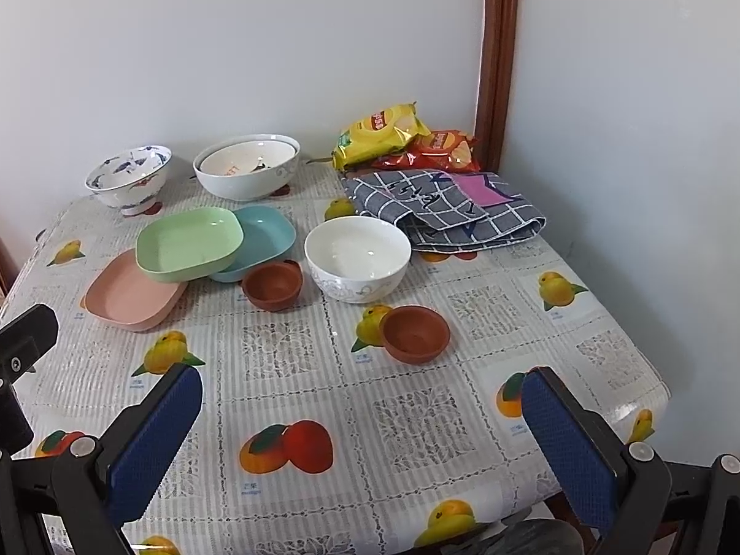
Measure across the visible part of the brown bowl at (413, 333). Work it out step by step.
True size ≈ 6.9 cm
Edges: (383, 341), (448, 327)
Size in pixels = √((448 - 383)² + (341 - 327)²) = 66 px
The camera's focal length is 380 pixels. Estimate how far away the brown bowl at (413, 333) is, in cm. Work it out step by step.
Depth = focal length · true size / size in pixels = 380 · 6.9 / 66 = 39.7 cm
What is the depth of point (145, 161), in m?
0.659
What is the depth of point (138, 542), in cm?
20.9
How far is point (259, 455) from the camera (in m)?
0.293
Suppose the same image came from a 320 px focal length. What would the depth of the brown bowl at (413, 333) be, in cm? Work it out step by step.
Depth = focal length · true size / size in pixels = 320 · 6.9 / 66 = 33.5 cm
